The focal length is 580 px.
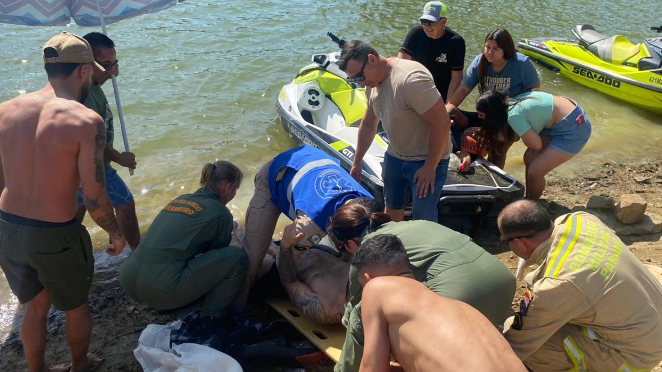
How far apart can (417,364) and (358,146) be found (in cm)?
279

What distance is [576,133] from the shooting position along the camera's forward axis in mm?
5375

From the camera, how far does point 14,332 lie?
439cm

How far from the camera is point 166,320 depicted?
4.49 meters

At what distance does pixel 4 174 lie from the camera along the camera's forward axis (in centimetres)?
352

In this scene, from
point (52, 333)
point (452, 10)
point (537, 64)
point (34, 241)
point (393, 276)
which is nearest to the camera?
point (393, 276)

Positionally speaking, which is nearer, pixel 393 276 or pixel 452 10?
pixel 393 276

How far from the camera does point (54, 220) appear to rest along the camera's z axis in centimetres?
352

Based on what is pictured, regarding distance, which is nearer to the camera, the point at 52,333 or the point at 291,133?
the point at 52,333

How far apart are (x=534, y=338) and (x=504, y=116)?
270 centimetres

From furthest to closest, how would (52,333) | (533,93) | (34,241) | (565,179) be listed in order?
(565,179) → (533,93) → (52,333) → (34,241)

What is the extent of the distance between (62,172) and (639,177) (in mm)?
6392

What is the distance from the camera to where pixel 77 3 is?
534 cm

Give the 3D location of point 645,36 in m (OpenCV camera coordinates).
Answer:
(6.98, -3.34, 12.94)

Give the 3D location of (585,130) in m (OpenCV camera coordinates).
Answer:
(2.38, -0.51, 5.43)

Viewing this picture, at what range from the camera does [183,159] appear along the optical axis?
7.58 metres

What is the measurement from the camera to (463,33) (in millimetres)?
12516

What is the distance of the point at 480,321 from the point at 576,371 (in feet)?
3.98

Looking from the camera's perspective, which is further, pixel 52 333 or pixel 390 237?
pixel 52 333

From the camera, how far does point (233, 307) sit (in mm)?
4383

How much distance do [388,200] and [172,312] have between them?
6.44 ft

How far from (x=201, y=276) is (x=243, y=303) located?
55 cm

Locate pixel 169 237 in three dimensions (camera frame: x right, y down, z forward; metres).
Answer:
(-1.10, 0.35, 3.96)
